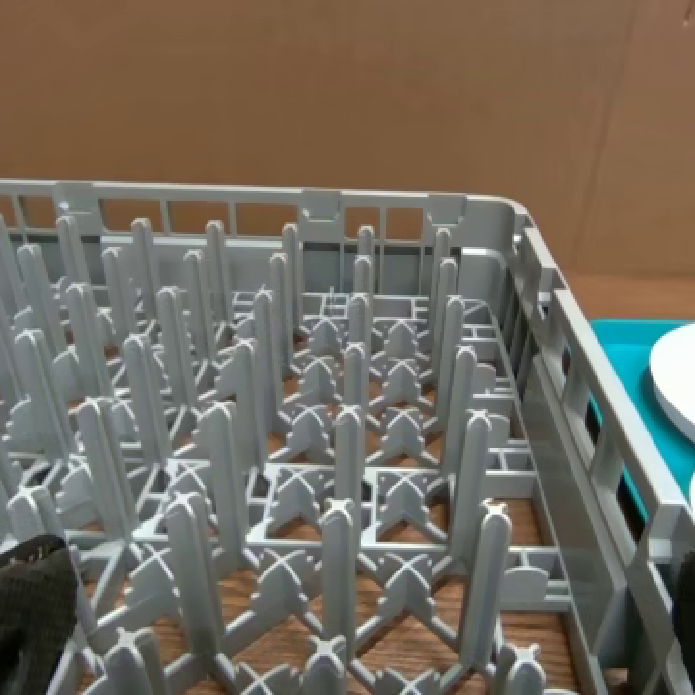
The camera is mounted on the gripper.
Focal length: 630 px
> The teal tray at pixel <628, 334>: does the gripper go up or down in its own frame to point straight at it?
down
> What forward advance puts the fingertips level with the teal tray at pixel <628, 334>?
approximately 36.7 cm
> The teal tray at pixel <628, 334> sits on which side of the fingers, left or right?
right
